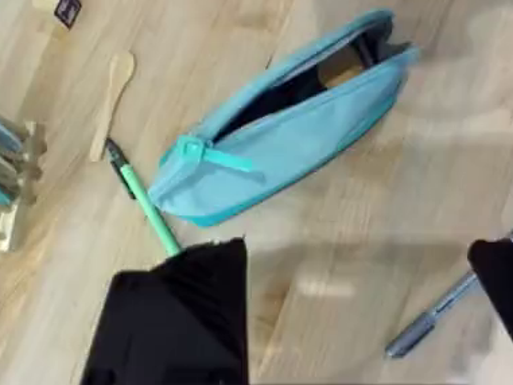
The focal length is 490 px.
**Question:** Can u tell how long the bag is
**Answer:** 23.5 cm.

